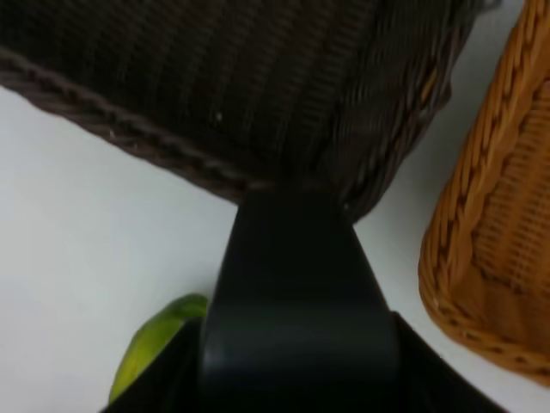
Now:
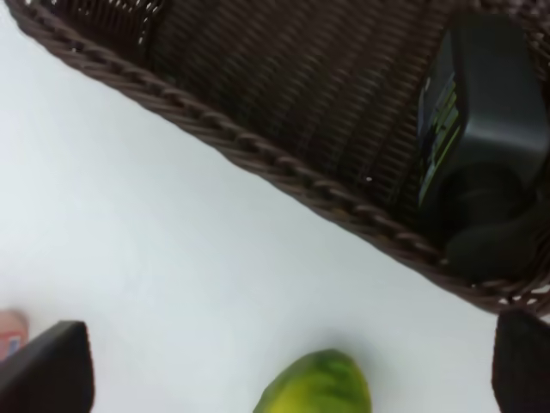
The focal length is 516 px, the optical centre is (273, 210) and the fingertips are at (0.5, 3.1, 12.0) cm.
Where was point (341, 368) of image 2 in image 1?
[195, 309]
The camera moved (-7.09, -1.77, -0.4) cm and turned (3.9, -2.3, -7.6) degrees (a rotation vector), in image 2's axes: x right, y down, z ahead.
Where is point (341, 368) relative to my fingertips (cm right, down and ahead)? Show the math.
Match in image 1: (195, 309)
Lens distortion: small
Without the rotation = (195, 309) rotated by (-3.9, 2.3, 7.6) degrees = (200, 335)
Disparity in x = 200 - 341 = -141 px
Pixels from centre = 200 - 273 = -73 px
Depth = (focal length * move right - pixels from centre * move ahead) / disparity = (516 * (-7.09) - (-73) * (-0.4)) / (-141) = (-3658.44 - 29.2) / (-141) = -3687.64 / (-141) = 26.2 cm
Right of the camera = (x - centre x) * depth / focal length = (341 - 273) * 26.2 / 516 = 3.5 cm
Down from the camera = (y - centre y) * depth / focal length = (368 - 210) * 26.2 / 516 = 8.0 cm
From the fingertips = (right, down, depth) - fingertips = (3.5, 8.0, 26.2) - (0.5, 3.1, 12.0) = (3.0, 4.9, 14.2) cm
Would the fingertips close on that exact spot? no
